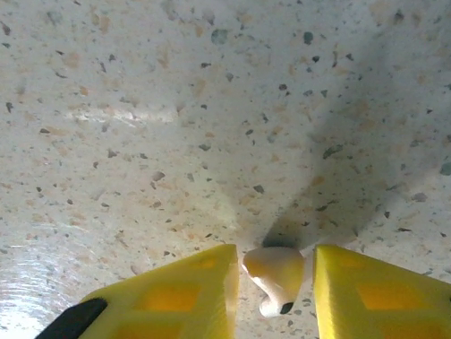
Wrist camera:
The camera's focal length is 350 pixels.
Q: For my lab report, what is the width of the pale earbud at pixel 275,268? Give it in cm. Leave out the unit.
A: 1.3
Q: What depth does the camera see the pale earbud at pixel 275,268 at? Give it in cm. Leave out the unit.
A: 9.0
